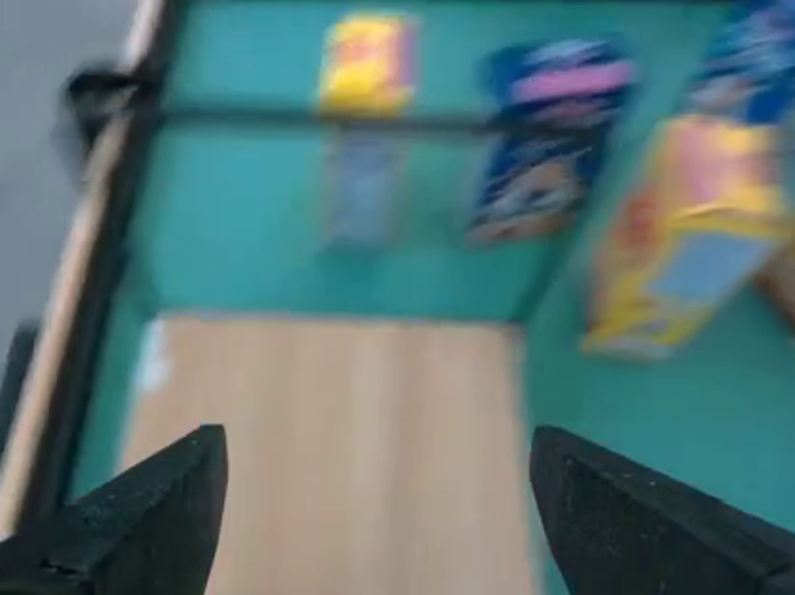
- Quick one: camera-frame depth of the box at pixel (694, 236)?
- 0.276 m.
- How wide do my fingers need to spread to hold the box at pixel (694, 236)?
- 0.070 m.
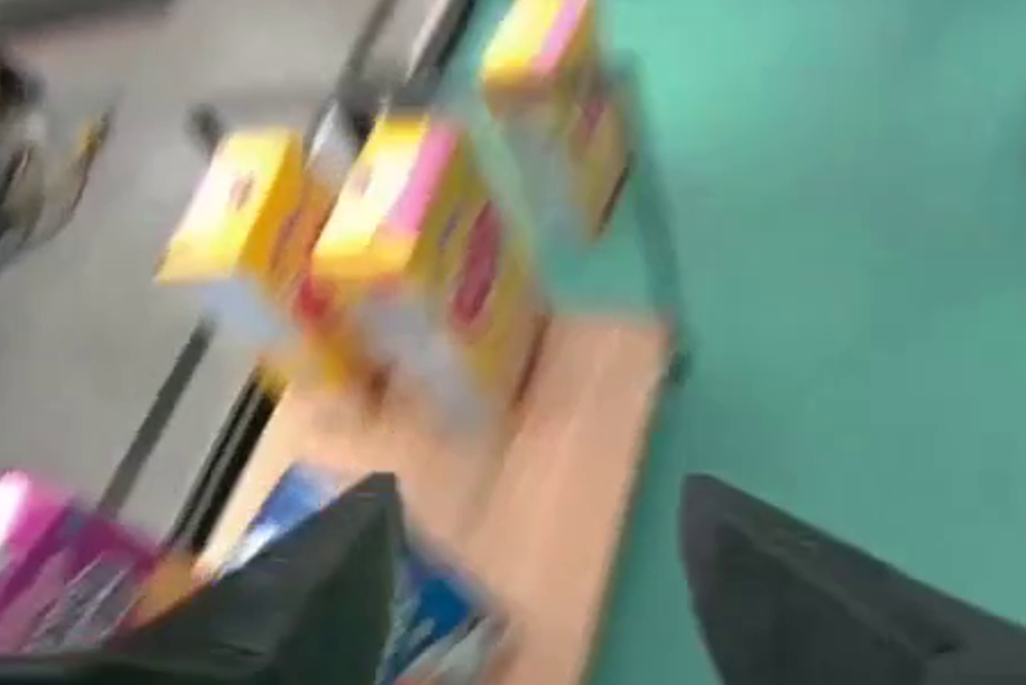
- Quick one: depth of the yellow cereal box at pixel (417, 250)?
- 0.252 m.
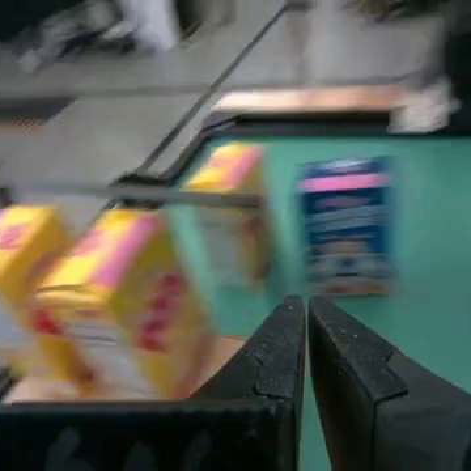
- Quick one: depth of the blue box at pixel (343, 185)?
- 0.312 m.
